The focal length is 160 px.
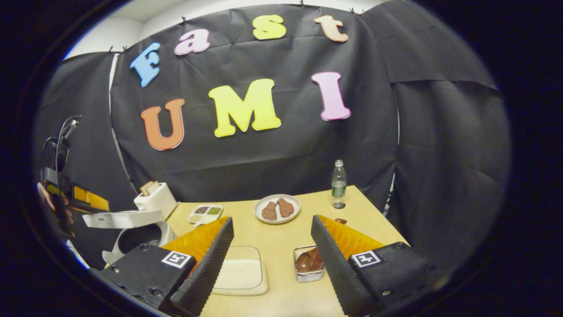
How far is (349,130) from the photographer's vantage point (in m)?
0.866

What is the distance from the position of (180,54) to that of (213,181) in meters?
0.930

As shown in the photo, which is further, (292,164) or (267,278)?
(292,164)

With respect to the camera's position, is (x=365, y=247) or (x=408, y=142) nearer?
(x=365, y=247)

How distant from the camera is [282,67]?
0.776 m

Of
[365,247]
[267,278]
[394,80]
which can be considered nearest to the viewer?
[365,247]

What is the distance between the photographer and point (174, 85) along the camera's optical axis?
0.694 metres

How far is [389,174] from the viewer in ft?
3.082

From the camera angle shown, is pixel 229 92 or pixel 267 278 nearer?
pixel 267 278

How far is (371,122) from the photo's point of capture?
860mm

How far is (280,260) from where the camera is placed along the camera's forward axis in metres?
0.409

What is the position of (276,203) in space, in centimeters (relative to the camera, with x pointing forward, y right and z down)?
(72.8, -2.1, 23.6)

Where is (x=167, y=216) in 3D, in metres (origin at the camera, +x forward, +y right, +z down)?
(0.632, -0.580, 0.343)

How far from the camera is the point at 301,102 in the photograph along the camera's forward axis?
0.816m

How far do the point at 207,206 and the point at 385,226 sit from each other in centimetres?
81.0

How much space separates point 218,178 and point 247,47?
888 mm

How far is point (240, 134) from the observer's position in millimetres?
830

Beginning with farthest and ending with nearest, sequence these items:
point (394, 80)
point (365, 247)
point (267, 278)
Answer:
1. point (394, 80)
2. point (267, 278)
3. point (365, 247)

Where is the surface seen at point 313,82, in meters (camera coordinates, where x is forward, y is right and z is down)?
(0.799, 0.186, -0.479)

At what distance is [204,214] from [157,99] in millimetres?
797

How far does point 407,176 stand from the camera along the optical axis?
2.613ft

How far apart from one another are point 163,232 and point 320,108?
3.075 ft

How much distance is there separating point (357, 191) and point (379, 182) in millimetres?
370
